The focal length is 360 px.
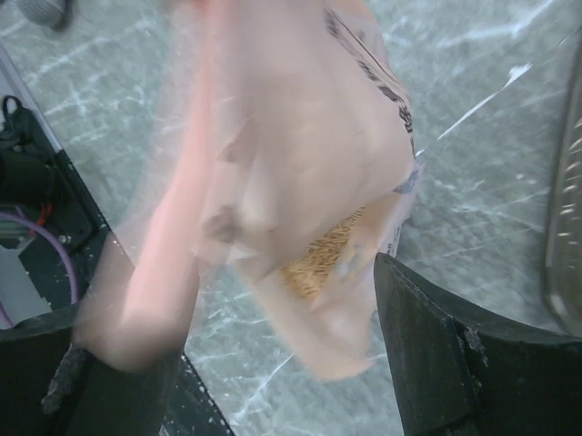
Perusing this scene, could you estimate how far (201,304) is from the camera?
375 mm

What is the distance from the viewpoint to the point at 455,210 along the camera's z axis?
1.031ft

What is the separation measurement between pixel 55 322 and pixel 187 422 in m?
0.356

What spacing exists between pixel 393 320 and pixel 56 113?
491mm

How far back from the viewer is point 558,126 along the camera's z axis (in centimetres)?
29.6

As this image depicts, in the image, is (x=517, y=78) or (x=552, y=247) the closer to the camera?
(x=552, y=247)

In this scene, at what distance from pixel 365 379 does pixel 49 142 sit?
1.500ft

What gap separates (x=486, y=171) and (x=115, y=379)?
12.44 inches

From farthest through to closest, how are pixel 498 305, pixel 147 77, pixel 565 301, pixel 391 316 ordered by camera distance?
pixel 147 77, pixel 498 305, pixel 565 301, pixel 391 316

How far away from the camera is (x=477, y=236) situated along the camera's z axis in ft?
1.011

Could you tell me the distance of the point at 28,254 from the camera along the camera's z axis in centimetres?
43.5

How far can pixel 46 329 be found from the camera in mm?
70

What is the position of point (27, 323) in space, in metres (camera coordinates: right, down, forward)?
(-0.059, 0.023, 0.077)

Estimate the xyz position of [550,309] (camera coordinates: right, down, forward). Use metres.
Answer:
(0.171, 0.063, 0.239)

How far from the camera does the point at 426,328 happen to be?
3.45 inches

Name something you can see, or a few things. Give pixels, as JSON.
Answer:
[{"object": "clean litter", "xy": [314, 262]}]

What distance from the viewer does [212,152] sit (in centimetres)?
8.7

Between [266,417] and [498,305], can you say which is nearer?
[498,305]
